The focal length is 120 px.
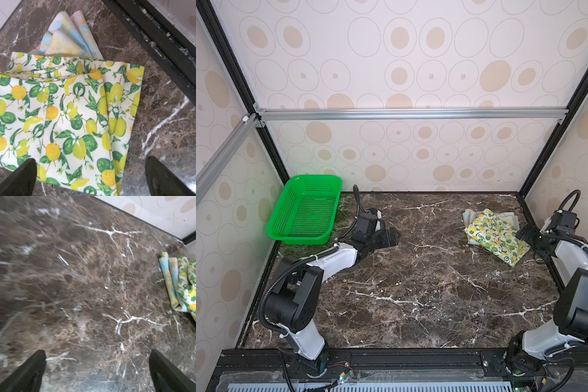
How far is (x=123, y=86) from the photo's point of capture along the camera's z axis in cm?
18.4

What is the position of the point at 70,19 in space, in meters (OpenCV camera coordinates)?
(-0.049, -0.130, 0.208)

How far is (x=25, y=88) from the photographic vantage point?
0.198 m

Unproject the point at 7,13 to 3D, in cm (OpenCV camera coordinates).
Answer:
(-25.1, -21.9, 31.9)

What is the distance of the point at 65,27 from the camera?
203 millimetres

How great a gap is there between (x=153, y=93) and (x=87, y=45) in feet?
0.421

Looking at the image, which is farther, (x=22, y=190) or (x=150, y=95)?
(x=150, y=95)

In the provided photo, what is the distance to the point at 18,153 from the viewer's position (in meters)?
0.177

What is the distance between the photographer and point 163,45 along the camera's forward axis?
199 mm

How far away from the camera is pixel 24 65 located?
0.717 feet

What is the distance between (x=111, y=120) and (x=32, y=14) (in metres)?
0.292

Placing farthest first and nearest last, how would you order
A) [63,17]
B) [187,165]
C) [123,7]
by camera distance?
[123,7]
[63,17]
[187,165]

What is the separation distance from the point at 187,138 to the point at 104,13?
222 millimetres

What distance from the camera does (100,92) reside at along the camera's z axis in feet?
0.551

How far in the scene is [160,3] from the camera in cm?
21.9

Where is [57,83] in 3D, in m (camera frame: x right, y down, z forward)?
(-0.065, -0.021, 0.192)

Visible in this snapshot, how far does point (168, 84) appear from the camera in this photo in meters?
0.177

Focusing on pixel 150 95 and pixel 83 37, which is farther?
pixel 83 37

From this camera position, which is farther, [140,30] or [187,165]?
[140,30]

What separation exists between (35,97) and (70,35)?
115mm

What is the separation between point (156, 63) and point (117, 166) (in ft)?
0.505

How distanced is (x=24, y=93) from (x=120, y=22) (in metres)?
0.195

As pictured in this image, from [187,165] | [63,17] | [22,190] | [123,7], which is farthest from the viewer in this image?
[123,7]
